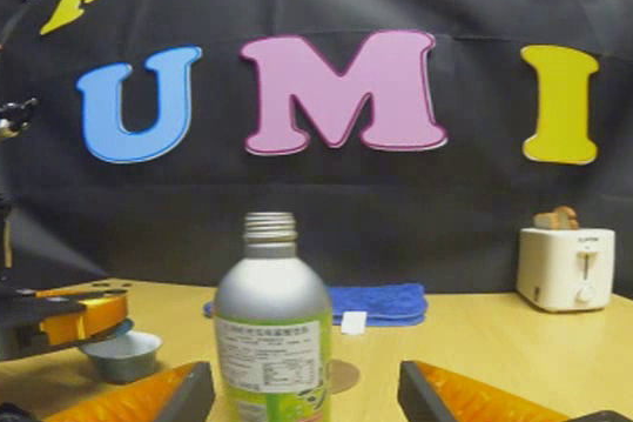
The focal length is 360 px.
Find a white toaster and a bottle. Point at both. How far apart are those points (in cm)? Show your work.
White toaster: at (567, 259), depth ≈ 44.0 cm
Bottle: at (270, 312), depth ≈ 18.2 cm
Offset across the image ≈ 43.3 cm
Depth offset = 44.0 − 18.2 = 25.8 cm
Distance = √(offset across the image² + depth offset²) = √(43.3² + 25.8²) = 50.4 cm
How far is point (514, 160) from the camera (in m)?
0.565
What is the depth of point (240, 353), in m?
0.185
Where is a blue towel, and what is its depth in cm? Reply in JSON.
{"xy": [395, 306], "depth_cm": 54.7}
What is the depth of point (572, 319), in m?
0.422
